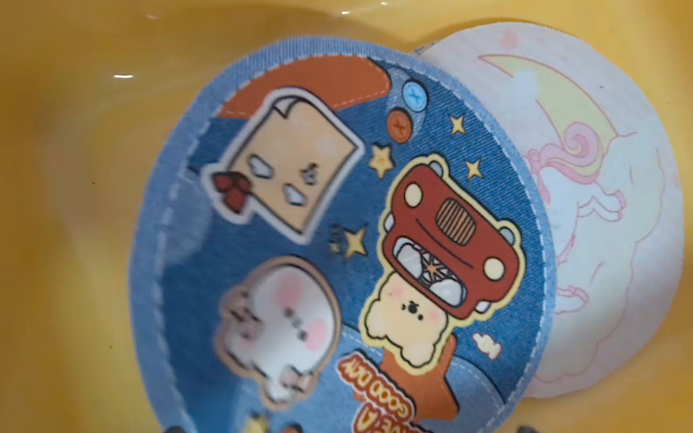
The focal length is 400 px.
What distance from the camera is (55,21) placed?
147 mm

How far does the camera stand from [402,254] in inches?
6.45

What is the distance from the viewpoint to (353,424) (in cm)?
15.3

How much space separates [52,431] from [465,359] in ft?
0.501

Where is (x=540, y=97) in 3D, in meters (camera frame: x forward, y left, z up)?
(0.210, -0.102, 0.058)

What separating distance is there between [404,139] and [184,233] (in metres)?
0.091

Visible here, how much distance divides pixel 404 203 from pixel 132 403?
0.133 meters

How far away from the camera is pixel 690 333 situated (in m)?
0.206

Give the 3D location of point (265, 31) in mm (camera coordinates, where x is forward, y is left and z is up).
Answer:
(190, 38, 81)

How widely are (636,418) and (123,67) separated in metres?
0.272

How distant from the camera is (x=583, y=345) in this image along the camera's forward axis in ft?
0.638

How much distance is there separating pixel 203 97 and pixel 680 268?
245 millimetres

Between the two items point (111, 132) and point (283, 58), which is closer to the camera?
point (283, 58)

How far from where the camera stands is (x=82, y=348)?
0.160 metres

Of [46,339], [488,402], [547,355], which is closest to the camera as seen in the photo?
[46,339]

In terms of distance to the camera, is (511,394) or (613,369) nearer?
(511,394)

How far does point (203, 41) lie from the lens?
0.183m

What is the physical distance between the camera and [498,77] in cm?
20.7

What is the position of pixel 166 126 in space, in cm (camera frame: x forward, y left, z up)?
(18.3, 8.1, 3.8)

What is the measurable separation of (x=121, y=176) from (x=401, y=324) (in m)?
0.133

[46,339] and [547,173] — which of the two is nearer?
[46,339]

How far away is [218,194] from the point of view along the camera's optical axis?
0.455 ft

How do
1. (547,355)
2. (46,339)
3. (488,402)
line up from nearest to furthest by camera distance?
(46,339) < (488,402) < (547,355)
